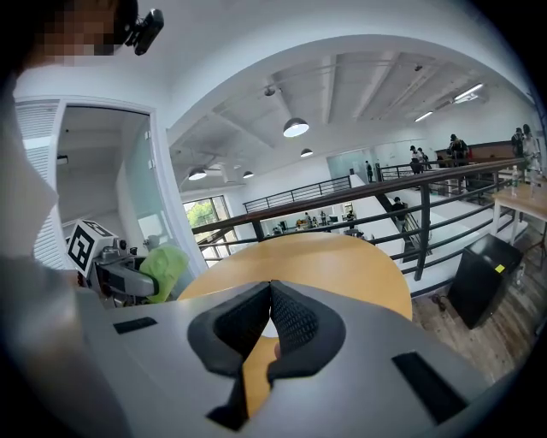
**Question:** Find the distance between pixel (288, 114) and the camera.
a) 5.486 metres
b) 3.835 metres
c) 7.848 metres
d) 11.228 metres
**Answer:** b)

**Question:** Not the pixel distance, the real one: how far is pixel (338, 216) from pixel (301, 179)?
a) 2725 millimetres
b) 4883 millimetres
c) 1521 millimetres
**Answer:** a)

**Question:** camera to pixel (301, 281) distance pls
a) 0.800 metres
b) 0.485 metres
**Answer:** b)

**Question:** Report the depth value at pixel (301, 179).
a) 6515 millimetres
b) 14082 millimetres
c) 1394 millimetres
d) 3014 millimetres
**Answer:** a)

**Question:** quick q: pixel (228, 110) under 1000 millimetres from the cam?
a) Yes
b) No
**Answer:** b)

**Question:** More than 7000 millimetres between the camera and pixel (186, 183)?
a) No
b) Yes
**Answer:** a)

